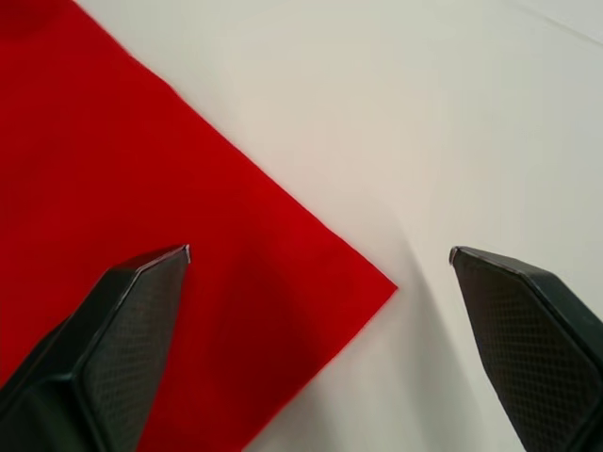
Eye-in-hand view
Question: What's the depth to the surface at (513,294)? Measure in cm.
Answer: roughly 7.1 centimeters

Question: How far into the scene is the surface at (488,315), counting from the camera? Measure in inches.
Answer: roughly 3.2 inches

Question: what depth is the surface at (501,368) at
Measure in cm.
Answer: roughly 7.5 centimeters

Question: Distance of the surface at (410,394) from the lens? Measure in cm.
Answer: roughly 10.4 centimeters

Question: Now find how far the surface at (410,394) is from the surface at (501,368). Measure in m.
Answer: roughly 0.036 meters

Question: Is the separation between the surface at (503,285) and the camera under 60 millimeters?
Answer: no

